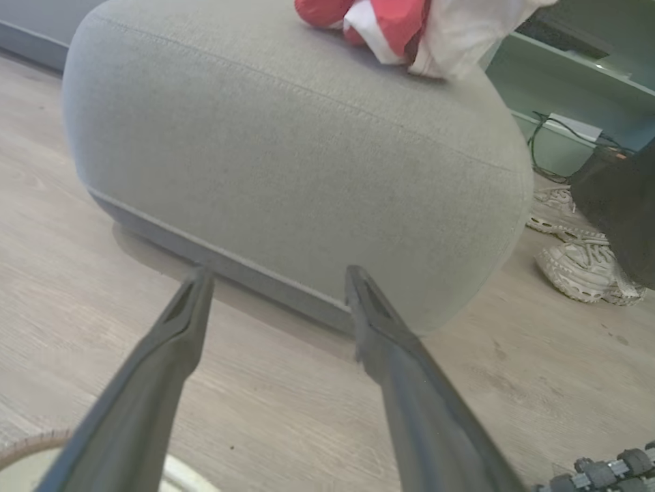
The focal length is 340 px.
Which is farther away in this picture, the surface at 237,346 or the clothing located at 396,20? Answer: the surface at 237,346
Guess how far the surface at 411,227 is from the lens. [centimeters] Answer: approximately 36.3 cm
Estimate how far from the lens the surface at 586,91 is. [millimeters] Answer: approximately 1454 mm
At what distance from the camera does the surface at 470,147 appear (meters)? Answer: approximately 0.337 m
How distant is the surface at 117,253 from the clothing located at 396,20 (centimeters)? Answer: approximately 52.0 cm
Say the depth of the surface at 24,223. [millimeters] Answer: approximately 497 mm
